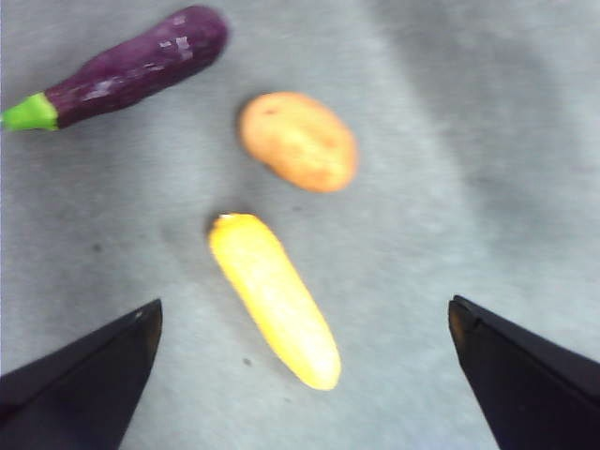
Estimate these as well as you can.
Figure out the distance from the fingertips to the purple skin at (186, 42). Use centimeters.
24.7 centimeters
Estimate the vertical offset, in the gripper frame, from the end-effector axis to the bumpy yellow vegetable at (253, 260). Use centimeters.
4.6 centimeters down
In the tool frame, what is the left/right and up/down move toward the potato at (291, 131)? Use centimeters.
1.1 centimeters left / 2.9 centimeters up
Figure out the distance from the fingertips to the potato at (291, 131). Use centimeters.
19.3 centimeters
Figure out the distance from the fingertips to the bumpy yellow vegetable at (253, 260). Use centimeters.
14.8 centimeters
